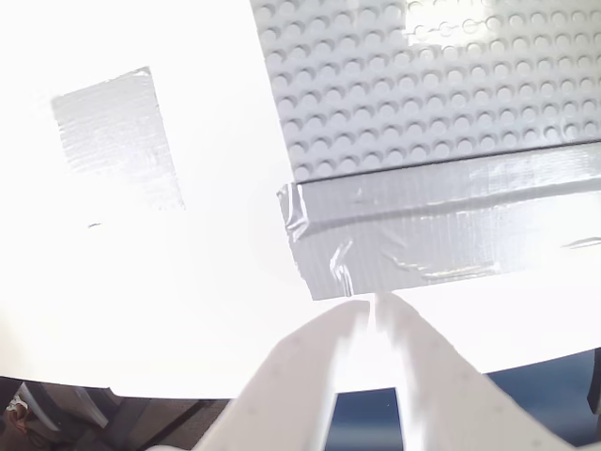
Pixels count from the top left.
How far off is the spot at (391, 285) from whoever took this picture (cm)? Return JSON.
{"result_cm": 19.5}

